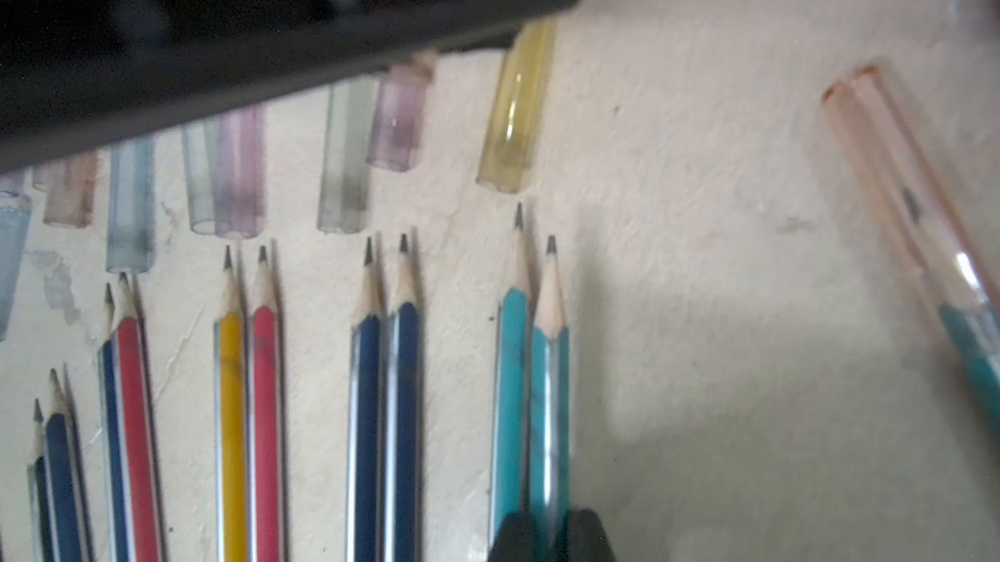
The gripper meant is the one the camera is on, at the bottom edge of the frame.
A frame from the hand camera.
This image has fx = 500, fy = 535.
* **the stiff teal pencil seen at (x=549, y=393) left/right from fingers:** 0.1 centimeters to the left
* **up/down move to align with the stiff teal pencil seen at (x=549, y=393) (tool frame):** 2.0 centimeters up
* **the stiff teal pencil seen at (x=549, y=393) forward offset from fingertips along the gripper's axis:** 1.9 centimeters
